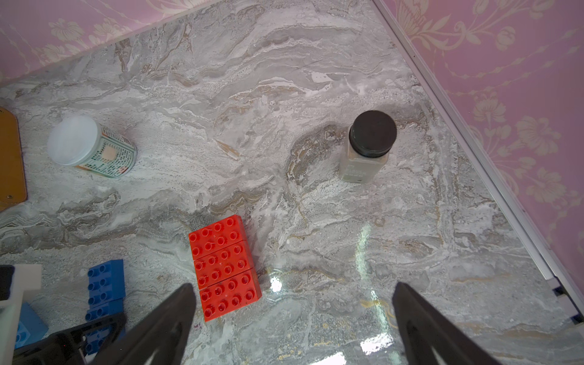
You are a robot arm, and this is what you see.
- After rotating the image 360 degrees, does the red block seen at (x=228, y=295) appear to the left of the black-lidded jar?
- Yes
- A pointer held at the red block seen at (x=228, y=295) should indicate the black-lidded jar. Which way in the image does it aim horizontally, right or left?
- Right
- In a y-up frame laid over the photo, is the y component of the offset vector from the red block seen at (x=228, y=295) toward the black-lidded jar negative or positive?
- Positive
